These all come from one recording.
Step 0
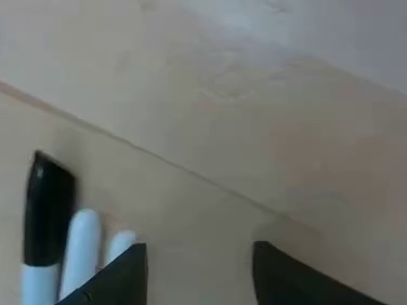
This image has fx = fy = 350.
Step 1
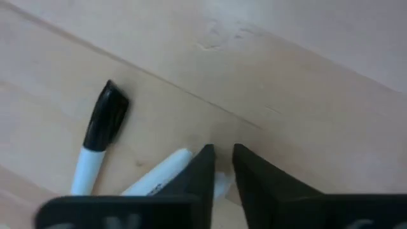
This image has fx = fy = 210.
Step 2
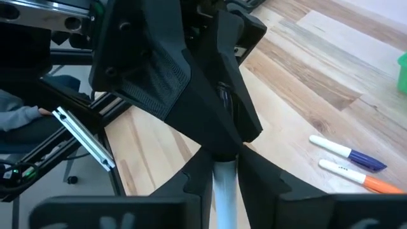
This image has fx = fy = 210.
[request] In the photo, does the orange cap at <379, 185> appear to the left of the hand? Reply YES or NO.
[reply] NO.
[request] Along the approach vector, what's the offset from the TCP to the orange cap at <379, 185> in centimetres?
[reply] 10.0 centimeters.
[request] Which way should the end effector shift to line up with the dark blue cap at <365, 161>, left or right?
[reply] Right.
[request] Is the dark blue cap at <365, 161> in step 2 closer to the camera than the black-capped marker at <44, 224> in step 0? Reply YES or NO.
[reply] NO.
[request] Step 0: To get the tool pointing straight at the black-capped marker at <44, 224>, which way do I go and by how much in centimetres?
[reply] Left 5.1 centimeters and up 0.5 centimeters.
